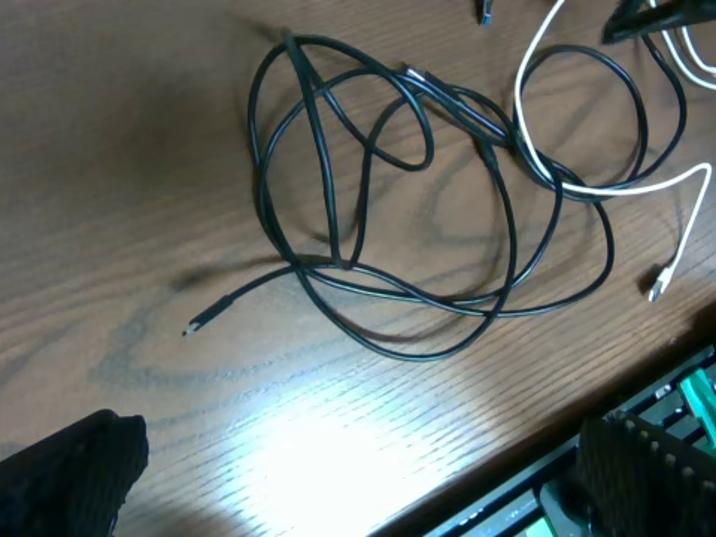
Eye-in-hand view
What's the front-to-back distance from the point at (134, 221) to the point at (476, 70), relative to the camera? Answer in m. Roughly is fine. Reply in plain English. 0.05 m farther.
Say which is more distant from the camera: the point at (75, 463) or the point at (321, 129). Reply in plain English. The point at (321, 129) lies farther out.
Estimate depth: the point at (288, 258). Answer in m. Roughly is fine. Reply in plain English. Somewhere near 0.30 m.
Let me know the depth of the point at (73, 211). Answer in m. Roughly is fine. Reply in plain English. Roughly 0.28 m from the viewpoint.
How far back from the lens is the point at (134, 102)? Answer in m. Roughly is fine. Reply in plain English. The camera is 0.29 m from the point at (134, 102).
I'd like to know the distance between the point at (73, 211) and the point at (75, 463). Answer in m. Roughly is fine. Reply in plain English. It's about 0.25 m.
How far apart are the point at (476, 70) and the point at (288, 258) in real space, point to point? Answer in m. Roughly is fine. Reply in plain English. It comes to 0.19 m.
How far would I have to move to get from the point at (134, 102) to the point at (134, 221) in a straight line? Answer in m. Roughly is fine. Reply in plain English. Close to 0.07 m.
